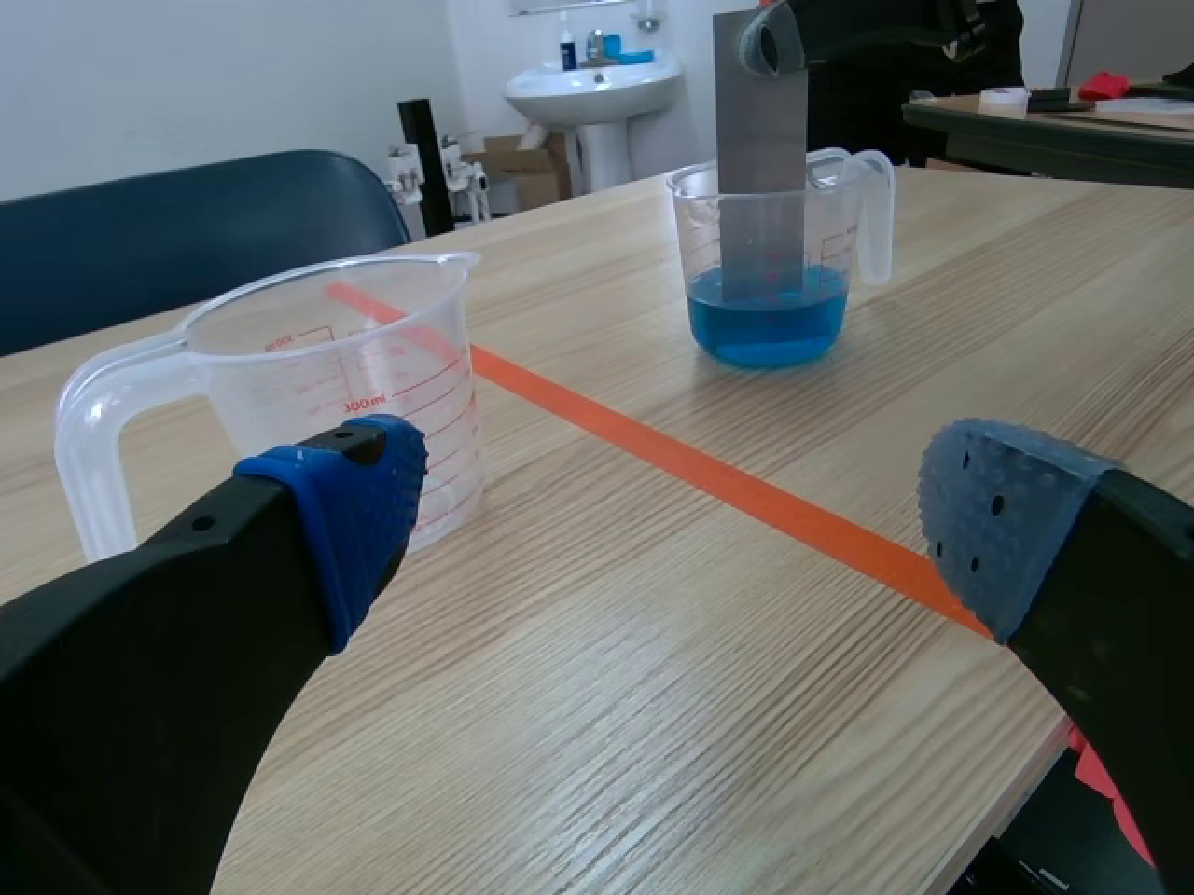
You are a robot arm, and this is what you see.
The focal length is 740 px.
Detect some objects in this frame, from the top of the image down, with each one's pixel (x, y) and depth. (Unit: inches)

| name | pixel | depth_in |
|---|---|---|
| soap bottle | [568, 45] | 94.7 |
| gray metal strip | [760, 73] | 11.7 |
| red cloth | [1105, 84] | 35.9 |
| white pedestal sink | [599, 103] | 90.1 |
| cardboard box | [541, 176] | 98.3 |
| dark blue chair | [75, 261] | 25.2 |
| clear plastic measuring cup | [765, 275] | 12.9 |
| clear plastic measuring cup | [288, 357] | 7.7 |
| orange tape strip | [905, 571] | 8.8 |

